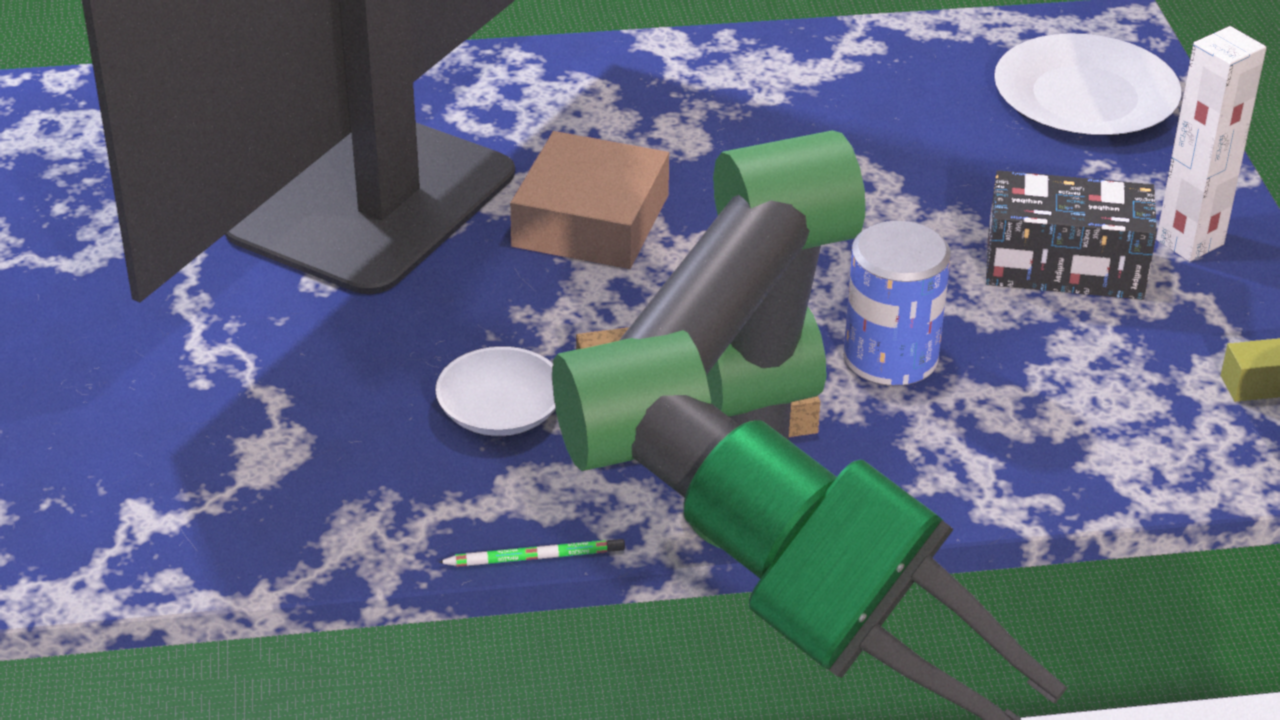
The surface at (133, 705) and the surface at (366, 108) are 0.93 m apart.
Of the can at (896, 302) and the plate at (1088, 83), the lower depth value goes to the can.
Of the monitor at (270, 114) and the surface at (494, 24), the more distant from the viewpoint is the surface at (494, 24).
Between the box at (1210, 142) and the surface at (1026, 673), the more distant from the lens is the box at (1210, 142).
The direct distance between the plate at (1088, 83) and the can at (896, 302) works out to 0.49 m.
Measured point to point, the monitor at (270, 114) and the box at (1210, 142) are 0.74 m apart.
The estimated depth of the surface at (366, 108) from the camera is 1.84 m.
